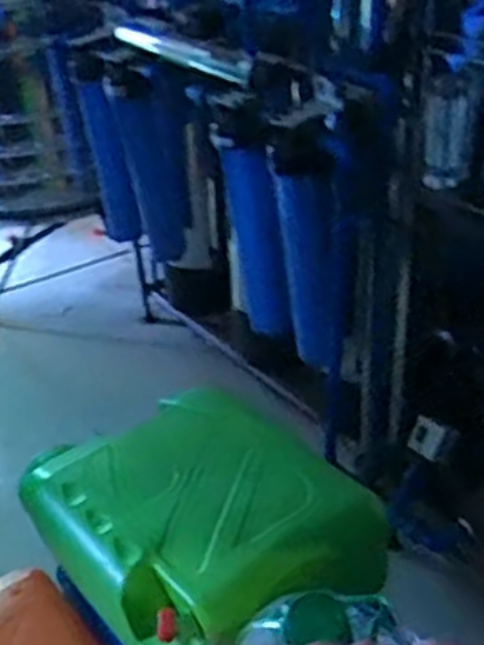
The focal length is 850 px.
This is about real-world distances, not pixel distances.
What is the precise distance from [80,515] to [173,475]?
129 mm

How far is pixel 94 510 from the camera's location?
1.02m

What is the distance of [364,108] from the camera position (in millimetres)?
1611

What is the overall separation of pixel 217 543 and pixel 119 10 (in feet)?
5.66

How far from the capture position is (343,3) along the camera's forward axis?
1724 mm

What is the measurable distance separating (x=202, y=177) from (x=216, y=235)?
0.626 feet

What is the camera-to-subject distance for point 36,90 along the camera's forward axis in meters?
2.72

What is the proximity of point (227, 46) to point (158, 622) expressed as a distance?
1256mm

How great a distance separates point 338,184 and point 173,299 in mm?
1133

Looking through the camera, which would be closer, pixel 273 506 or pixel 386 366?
pixel 273 506

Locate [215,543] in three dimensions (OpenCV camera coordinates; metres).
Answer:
(-0.031, 0.255, 0.957)

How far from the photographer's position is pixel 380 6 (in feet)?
5.56

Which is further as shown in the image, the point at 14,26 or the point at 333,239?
the point at 14,26

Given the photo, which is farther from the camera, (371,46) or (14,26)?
(14,26)

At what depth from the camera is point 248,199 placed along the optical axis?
1.82 meters

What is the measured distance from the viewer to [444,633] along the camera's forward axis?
182.3 cm

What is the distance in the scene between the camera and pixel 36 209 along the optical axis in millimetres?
2874

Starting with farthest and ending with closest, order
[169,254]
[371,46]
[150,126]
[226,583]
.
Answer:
[169,254], [150,126], [371,46], [226,583]

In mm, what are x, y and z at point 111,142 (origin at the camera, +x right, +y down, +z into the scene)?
(-356, -483, 2312)

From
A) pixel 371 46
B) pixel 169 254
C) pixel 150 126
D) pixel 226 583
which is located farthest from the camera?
pixel 169 254

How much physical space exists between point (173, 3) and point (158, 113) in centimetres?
26.0

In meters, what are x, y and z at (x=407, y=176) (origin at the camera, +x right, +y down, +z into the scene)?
(0.297, -0.263, 1.600)

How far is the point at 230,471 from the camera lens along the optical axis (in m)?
1.05
